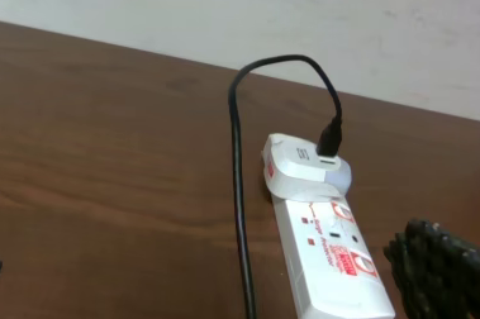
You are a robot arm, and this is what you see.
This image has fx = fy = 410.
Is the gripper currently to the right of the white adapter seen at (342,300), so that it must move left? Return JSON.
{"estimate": false}
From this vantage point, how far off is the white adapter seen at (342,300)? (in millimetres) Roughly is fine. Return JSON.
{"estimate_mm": 267}
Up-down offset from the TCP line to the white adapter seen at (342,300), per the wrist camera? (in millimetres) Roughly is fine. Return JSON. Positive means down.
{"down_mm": 151}
